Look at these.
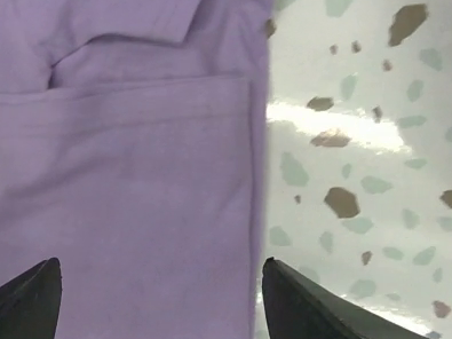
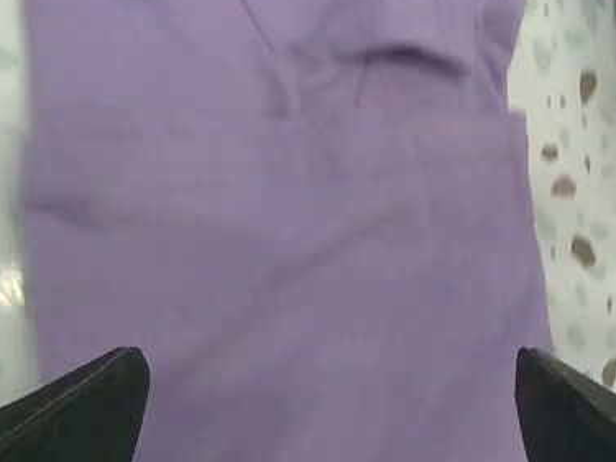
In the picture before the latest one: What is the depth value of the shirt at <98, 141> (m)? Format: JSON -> {"answer_m": 0.289}
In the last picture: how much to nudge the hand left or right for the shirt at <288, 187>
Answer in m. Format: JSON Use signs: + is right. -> {"right_m": -0.023}
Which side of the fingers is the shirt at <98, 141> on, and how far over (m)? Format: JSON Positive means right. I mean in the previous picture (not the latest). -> {"right_m": -0.041}
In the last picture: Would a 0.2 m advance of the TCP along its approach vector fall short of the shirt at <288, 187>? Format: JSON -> {"answer": false}
